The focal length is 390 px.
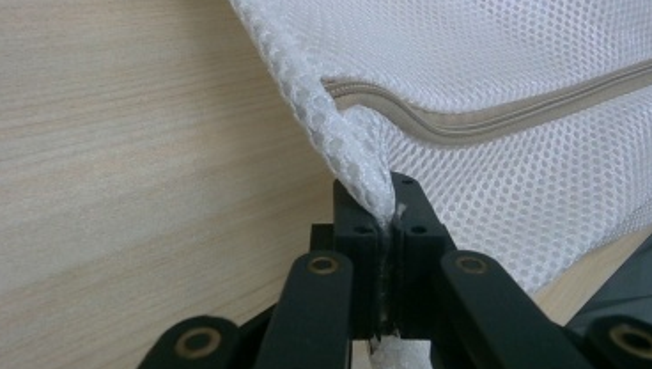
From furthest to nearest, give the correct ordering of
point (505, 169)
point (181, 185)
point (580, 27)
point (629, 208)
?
point (580, 27) > point (629, 208) > point (505, 169) > point (181, 185)

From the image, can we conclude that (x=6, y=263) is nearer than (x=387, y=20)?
Yes

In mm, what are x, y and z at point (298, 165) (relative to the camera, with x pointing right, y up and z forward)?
(-10, 7, 141)

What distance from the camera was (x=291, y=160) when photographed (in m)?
0.14

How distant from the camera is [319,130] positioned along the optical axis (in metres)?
0.09

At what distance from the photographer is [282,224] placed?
0.435ft

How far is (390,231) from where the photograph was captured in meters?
0.09

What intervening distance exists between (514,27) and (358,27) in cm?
9.4

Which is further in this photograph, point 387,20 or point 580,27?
point 580,27

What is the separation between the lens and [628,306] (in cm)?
29.2

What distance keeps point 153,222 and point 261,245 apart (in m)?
0.03

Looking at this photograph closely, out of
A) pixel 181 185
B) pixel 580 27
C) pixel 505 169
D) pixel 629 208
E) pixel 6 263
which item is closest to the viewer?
pixel 6 263

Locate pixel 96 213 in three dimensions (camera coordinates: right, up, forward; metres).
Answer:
(-0.064, -0.008, 0.110)

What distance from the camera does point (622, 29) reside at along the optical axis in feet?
0.70

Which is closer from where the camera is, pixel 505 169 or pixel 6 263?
pixel 6 263

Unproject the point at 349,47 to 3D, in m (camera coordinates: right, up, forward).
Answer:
(0.009, 0.054, 0.149)

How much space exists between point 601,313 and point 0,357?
0.35 metres

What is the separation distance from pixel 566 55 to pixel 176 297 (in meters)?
0.22

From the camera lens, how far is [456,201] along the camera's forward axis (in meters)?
0.14

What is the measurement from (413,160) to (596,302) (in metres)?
0.25

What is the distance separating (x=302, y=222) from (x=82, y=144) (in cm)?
7.0

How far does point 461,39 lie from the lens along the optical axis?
0.599ft

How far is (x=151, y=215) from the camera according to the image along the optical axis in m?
0.12
